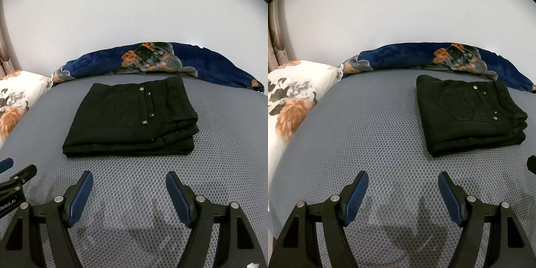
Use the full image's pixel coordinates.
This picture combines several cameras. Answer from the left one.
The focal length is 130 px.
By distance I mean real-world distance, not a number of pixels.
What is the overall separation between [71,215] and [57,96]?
1.700 ft

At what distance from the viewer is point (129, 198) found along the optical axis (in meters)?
0.183

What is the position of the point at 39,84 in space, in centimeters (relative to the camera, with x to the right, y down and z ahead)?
(-46.8, -25.6, 48.7)

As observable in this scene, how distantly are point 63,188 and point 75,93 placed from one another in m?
0.356

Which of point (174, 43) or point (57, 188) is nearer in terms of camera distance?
point (57, 188)

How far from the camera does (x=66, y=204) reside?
0.215 feet

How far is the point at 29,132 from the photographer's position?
0.329 meters

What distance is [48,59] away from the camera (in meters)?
0.557

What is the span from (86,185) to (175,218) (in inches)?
5.64

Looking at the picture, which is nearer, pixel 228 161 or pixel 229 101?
pixel 228 161

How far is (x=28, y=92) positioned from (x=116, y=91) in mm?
477

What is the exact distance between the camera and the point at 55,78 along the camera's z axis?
0.528 m

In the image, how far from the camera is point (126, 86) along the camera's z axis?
0.330 meters

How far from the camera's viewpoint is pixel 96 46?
493mm

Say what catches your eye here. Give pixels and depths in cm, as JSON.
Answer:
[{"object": "black denim pants", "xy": [130, 121], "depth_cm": 25.6}, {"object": "grey dotted mattress", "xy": [235, 165], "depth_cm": 18.9}]

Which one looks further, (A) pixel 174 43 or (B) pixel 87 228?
(A) pixel 174 43

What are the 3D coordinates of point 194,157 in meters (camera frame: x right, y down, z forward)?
(0.112, 0.042, 0.217)

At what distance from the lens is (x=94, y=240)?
0.458 ft
